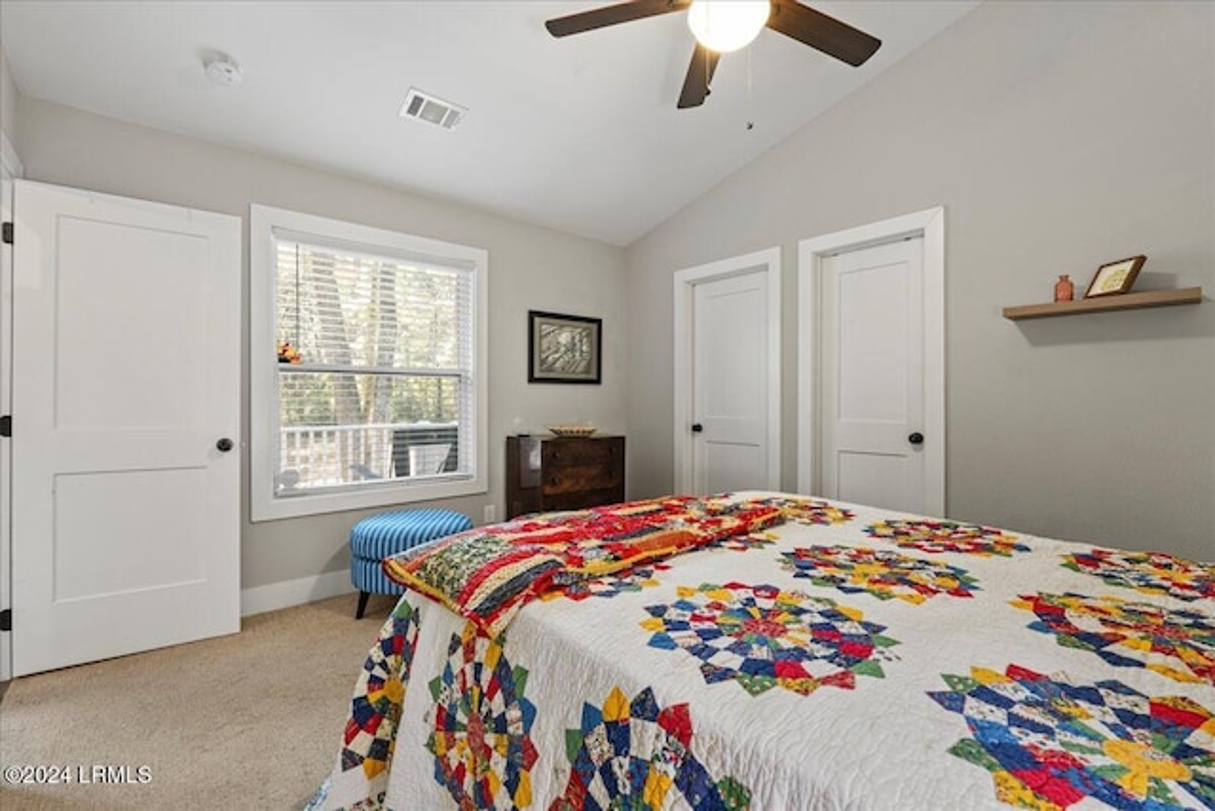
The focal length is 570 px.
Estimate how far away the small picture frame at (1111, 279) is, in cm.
227.0
